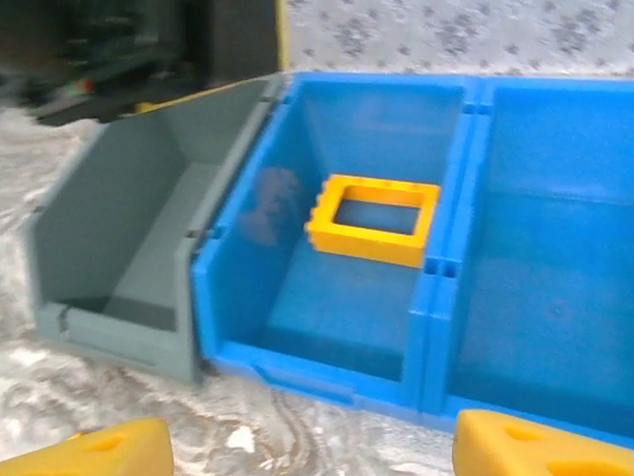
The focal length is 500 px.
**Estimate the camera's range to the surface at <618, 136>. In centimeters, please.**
36.2 centimeters

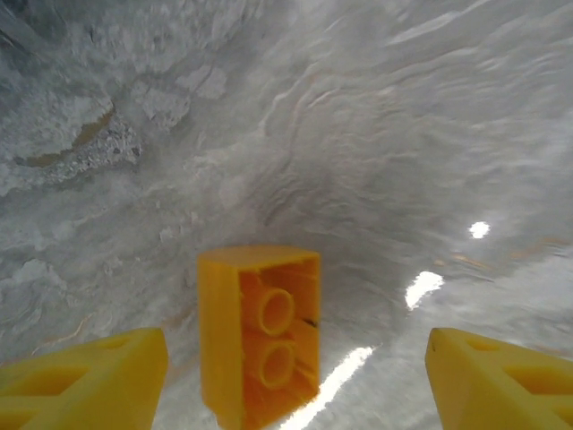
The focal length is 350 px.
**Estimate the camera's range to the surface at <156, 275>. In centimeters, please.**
12.5 centimeters

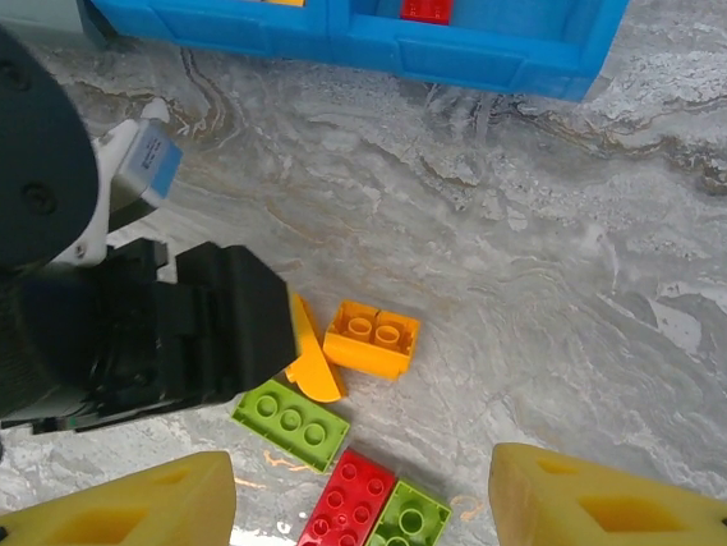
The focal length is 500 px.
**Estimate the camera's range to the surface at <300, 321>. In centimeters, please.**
27.5 centimeters

